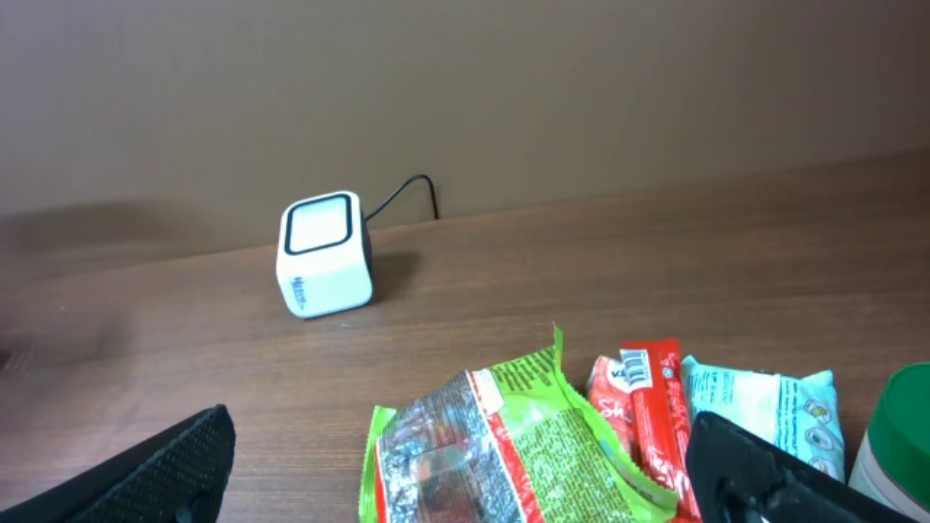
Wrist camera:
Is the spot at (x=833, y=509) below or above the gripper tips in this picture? below
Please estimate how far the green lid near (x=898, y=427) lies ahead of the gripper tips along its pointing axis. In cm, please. 5.4 centimetres
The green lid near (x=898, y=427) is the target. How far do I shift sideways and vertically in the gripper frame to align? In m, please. right: 0.153 metres, down: 0.050 metres
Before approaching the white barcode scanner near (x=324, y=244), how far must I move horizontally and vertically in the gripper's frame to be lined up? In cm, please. left: 13.9 centimetres, down: 11.1 centimetres
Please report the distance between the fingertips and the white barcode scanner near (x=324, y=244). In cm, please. 40.5 centimetres
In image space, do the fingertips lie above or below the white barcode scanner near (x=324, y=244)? below
